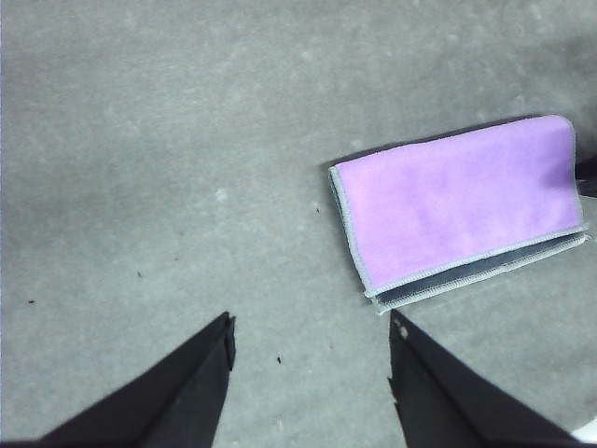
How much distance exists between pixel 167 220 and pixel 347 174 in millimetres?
148

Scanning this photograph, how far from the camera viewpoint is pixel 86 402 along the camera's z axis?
303mm

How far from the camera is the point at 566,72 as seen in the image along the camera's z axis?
1.439ft

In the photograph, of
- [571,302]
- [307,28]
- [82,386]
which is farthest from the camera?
[571,302]

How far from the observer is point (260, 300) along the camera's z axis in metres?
0.340

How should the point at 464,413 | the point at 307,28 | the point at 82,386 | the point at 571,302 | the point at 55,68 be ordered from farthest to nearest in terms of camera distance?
1. the point at 571,302
2. the point at 307,28
3. the point at 55,68
4. the point at 82,386
5. the point at 464,413

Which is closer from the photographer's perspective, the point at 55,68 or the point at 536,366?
the point at 55,68

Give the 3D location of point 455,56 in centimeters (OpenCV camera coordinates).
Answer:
(13.9, -16.0, 41.0)

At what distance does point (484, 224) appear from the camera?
384mm

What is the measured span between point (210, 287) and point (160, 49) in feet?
0.652

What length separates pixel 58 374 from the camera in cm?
30.2

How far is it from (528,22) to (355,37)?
0.625ft

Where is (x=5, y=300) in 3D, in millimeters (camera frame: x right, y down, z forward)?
(-216, 54, 300)

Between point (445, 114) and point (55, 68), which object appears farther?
point (445, 114)

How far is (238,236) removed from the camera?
34.2 cm

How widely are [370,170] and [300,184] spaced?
0.060 metres

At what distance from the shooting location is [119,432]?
0.070 metres

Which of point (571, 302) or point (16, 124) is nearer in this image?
point (16, 124)

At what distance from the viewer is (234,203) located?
1.133 ft

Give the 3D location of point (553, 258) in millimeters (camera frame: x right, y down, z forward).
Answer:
(232, 33, 408)

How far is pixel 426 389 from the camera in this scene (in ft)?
0.299

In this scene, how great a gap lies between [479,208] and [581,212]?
0.109 metres

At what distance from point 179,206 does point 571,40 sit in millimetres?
431
